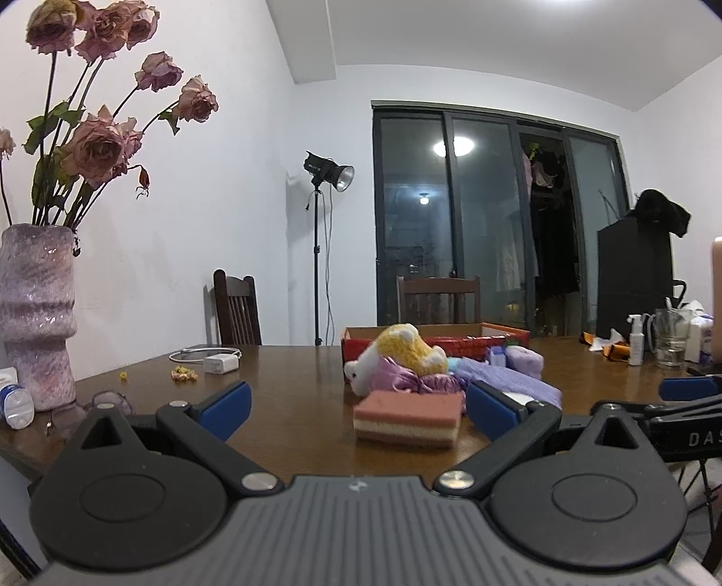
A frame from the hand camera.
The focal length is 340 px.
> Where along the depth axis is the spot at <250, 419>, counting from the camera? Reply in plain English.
Measured from the camera, the spot at <250, 419> is 360mm away.
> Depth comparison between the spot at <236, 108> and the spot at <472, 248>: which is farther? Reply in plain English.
Comparing the spot at <236, 108> with the spot at <472, 248>, the object at greater depth is the spot at <472, 248>.
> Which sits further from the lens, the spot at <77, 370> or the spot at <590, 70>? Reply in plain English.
Between the spot at <77, 370> and the spot at <590, 70>, the one that lies farther from the camera is the spot at <590, 70>.
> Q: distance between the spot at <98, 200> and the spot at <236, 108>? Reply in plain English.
The Euclidean distance from the spot at <98, 200> to the spot at <236, 108> measures 938mm.
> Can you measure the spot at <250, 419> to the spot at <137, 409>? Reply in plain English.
Straight-line distance, the spot at <250, 419> to the spot at <137, 409>: 162mm.
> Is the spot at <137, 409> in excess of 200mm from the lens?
Yes
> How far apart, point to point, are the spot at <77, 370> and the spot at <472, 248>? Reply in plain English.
The direct distance between the spot at <77, 370> and the spot at <472, 248> works out to 2394mm.
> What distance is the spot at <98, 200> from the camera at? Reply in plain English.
From the lens, the spot at <98, 200> is about 494mm away.
